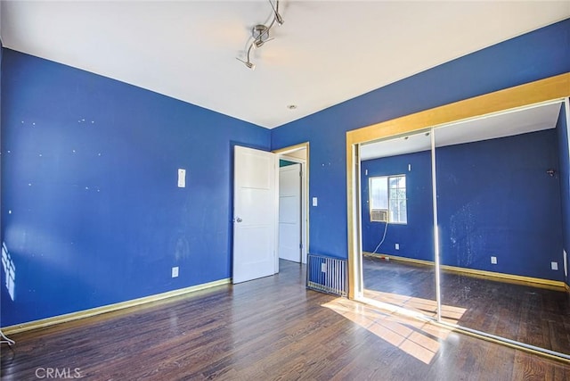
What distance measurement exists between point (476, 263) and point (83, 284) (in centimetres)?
549

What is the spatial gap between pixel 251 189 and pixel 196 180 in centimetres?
93

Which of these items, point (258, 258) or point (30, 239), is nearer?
point (30, 239)

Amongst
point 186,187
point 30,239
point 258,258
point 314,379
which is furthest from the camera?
point 258,258

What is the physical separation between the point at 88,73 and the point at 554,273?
21.7 ft

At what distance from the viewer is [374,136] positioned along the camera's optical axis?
3117 mm

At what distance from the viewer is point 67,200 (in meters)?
2.58

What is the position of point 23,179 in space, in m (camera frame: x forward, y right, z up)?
(2.37, -2.55, 0.10)

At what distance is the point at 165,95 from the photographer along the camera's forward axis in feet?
11.0

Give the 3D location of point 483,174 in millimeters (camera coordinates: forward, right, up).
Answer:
(3945, 3220, 260)

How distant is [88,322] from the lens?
253 centimetres

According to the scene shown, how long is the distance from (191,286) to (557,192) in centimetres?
525

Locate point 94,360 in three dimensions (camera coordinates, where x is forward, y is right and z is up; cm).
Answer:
(191, -149, -134)

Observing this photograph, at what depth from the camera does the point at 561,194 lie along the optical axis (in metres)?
3.20

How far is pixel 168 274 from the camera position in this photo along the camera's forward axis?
3.28 metres

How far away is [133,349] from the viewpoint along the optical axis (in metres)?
2.07

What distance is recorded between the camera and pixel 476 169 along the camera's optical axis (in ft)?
13.1

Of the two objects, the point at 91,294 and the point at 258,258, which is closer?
the point at 91,294

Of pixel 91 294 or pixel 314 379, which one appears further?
pixel 91 294

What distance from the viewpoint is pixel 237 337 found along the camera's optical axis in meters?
2.25

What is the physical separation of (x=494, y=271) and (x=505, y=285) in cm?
34

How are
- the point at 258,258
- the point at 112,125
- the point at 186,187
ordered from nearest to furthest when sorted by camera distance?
the point at 112,125
the point at 186,187
the point at 258,258

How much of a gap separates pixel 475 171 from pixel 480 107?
2.19m
